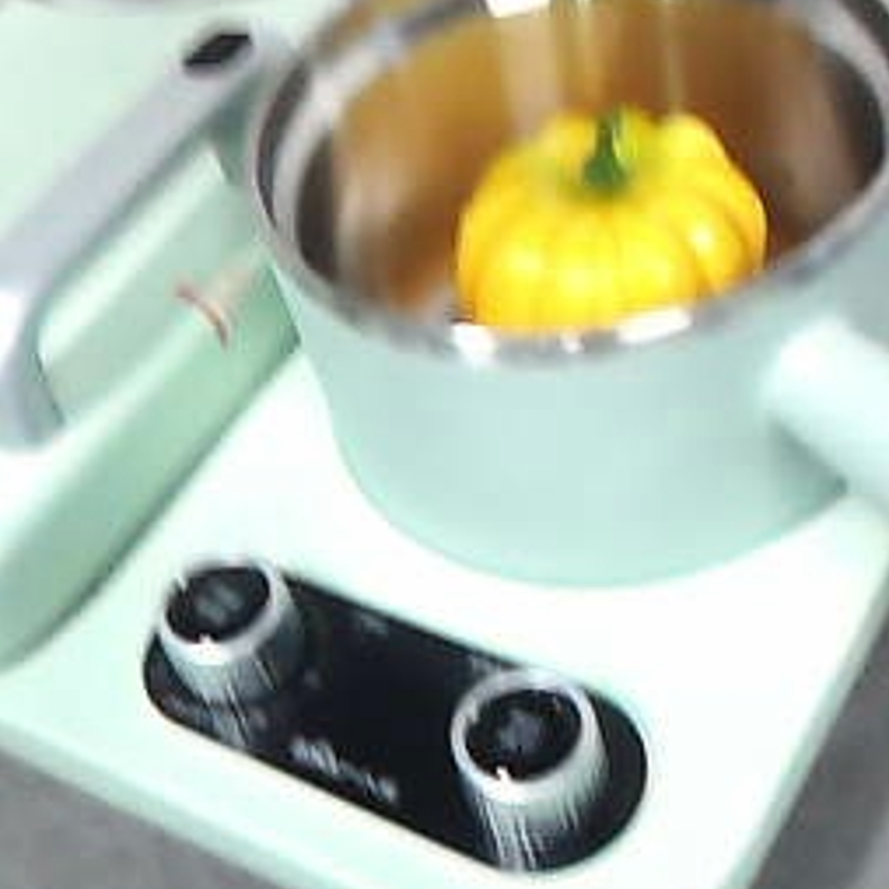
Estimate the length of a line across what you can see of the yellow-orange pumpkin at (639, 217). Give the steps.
Physical size ≈ 7.8 cm
Opposite edges: (455, 238), (761, 204)
Apparent size = √((761 − 455)² + (238 − 204)²) = 308 px
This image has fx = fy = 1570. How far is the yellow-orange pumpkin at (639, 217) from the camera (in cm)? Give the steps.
Depth = focal length × physical size ÷ apparent size = 1570 × 7.8 ÷ 308 = 39.8 cm
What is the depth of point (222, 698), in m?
0.384
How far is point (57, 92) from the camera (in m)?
0.496
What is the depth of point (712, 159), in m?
0.400
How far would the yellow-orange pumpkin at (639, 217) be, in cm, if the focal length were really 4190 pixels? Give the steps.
Depth = focal length × physical size ÷ apparent size = 4190 × 7.8 ÷ 308 = 106.1 cm
